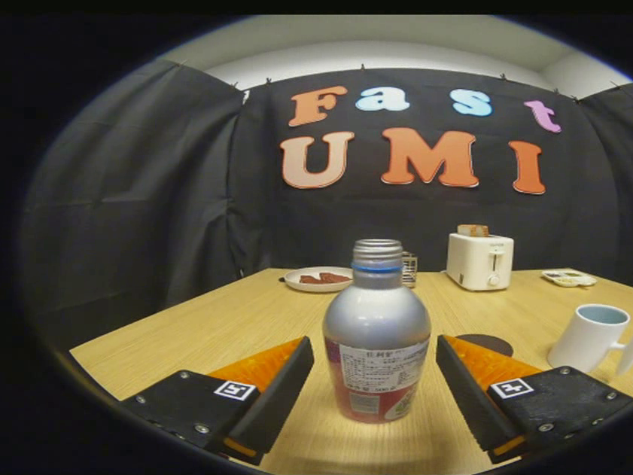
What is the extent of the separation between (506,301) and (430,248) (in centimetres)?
39.6

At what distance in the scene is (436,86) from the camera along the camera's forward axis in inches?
26.07

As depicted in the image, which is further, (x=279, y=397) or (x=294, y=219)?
(x=294, y=219)

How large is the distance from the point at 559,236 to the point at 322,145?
94.7cm

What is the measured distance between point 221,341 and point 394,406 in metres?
0.263

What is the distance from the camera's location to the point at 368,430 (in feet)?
0.417

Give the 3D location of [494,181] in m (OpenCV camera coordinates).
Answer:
(0.567, -0.231, 0.638)

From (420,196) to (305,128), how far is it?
517mm

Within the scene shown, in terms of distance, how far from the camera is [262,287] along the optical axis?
607mm

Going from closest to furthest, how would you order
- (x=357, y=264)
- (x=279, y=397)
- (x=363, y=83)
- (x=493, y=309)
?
(x=279, y=397) → (x=357, y=264) → (x=493, y=309) → (x=363, y=83)

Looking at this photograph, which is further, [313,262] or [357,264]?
[313,262]

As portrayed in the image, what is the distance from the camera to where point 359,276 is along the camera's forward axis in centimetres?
13.9

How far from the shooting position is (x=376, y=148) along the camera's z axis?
0.772 m

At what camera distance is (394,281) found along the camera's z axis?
13.5 centimetres

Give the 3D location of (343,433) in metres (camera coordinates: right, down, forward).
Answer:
(0.010, 0.167, 0.128)

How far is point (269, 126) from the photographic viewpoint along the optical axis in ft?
2.979

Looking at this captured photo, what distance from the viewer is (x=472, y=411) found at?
2.30 inches
